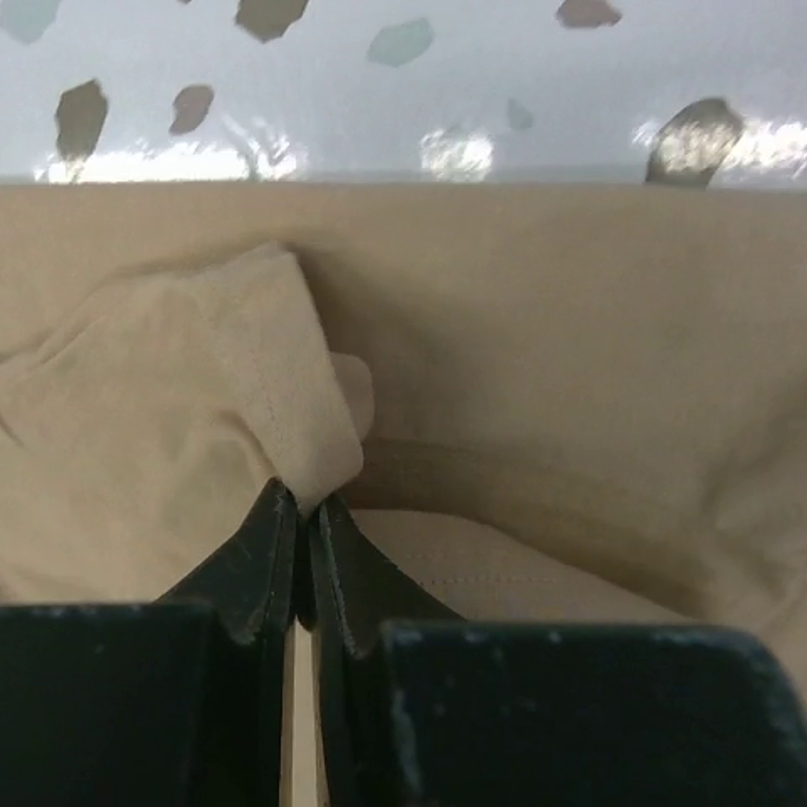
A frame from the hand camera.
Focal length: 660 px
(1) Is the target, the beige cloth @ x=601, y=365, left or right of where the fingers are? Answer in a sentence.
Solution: The answer is right.
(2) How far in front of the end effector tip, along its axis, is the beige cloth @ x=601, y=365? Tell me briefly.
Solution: 13 mm more.
